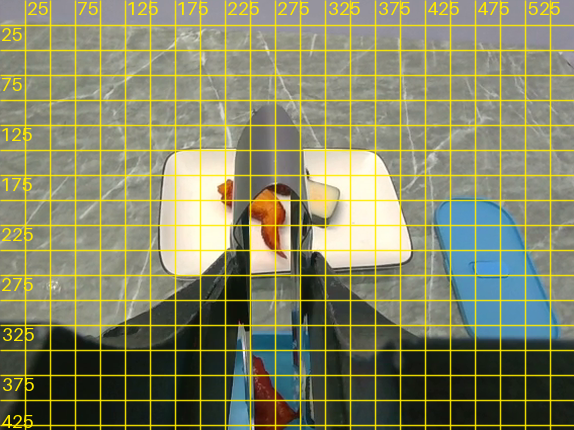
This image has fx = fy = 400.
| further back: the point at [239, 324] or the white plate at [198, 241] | white plate at [198, 241] |
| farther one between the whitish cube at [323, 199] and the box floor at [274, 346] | whitish cube |
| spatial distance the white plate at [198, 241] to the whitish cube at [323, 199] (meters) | 0.14 |
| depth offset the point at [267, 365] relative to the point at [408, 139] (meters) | -0.20 |
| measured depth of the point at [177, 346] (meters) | 0.06 |
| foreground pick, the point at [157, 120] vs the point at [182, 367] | point at [182, 367] |
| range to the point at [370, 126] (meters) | 0.54 |
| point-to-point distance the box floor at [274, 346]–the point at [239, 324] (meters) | 0.23 |
